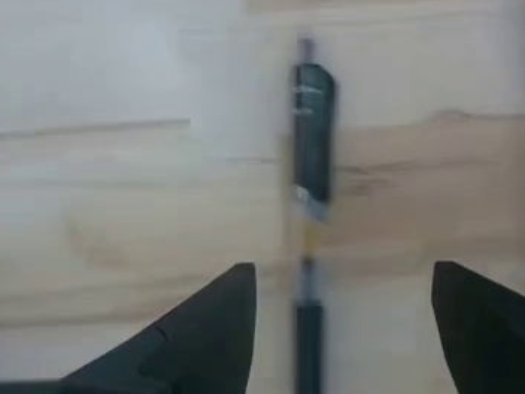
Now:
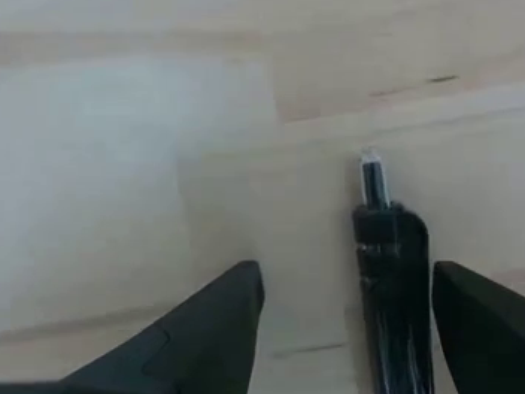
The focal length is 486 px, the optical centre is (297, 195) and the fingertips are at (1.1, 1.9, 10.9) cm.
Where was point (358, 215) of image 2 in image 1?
[291, 72]
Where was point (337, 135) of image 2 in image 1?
[283, 24]
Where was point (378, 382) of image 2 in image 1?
[295, 176]
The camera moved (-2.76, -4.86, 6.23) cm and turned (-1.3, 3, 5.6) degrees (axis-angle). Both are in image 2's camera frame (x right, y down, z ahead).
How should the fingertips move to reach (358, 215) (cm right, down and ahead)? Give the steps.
In image 1: (291, 72)
Lens distortion: small
Corrected for the turn = (291, 72) rotated by (1.3, -3, -5.6) degrees = (253, 62)
Parallax in y = 62 − 215 = -153 px
Pixels from centre = 62 − 195 = -133 px
Depth = (focal length × move down − pixels from centre × move ahead) / parallax = (486 × (-4.86) − (-133) × 6.23) / (-153) = (-2361.96 − (-828.59)) / (-153) = -1533.37 / (-153) = 10.0 cm
Right of the camera = (x − centre x) × depth / focal length = (358 − 297) × 10.0 / 486 = 1.3 cm
Down from the camera = (y − centre y) × depth / focal length = (215 − 195) × 10.0 / 486 = 0.4 cm
From the fingertips = (right, down, depth) − fingertips = (1.3, 0.4, 10.0) − (1.1, 1.9, 10.9) = (0.2, -1.5, -0.9) cm
Between the fingers? maybe
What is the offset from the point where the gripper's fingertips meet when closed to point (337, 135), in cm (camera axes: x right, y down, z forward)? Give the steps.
In image 1: (283, 24)
Lens distortion: small
Corrected for the turn = (283, 24) rotated by (1.3, -3, -5.6) degrees = (240, 14)
Parallax in y = 14 − 135 = -121 px
Pixels from centre = 14 − 195 = -181 px
Depth = (focal length × move down − pixels from centre × move ahead) / parallax = (486 × (-4.86) − (-181) × 6.23) / (-121) = (-2361.96 − (-1127.63)) / (-121) = -1234.33 / (-121) = 10.2 cm
Right of the camera = (x − centre x) × depth / focal length = (337 − 297) × 10.2 / 486 = 0.8 cm
Down from the camera = (y − centre y) × depth / focal length = (135 − 195) × 10.2 / 486 = -1.3 cm
From the fingertips = (right, down, depth) − fingertips = (0.8, -1.3, 10.2) − (1.1, 1.9, 10.9) = (-0.3, -3.2, -0.7) cm
Between the fingers? no
